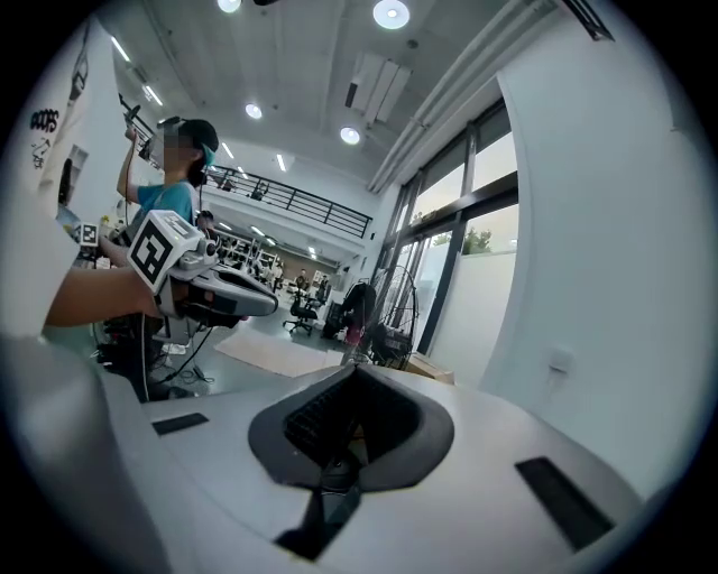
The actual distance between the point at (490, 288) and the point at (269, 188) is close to 6.0 m.
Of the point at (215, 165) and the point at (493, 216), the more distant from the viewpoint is the point at (215, 165).
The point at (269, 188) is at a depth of 4.6 m.
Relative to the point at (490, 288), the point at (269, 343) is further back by 1.2 m.
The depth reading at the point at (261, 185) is 4.5 m.
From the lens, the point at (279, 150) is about 4.2 m away.
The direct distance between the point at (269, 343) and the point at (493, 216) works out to 3.4 m.
